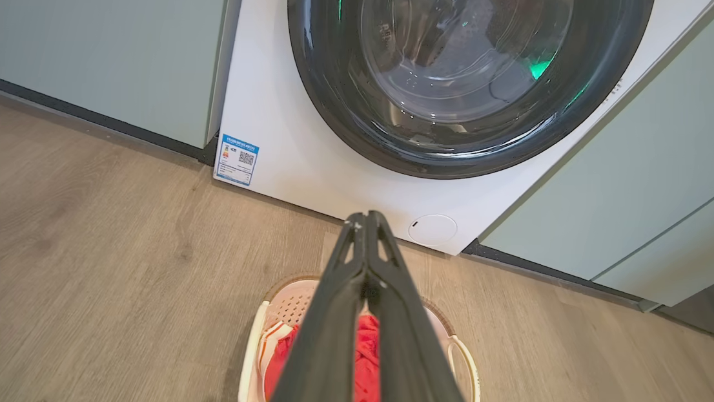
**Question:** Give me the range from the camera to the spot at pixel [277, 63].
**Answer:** 480 mm

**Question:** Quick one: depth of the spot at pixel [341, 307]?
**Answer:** 74 mm

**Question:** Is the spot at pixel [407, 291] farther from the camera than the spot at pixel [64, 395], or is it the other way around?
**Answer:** the spot at pixel [64, 395]

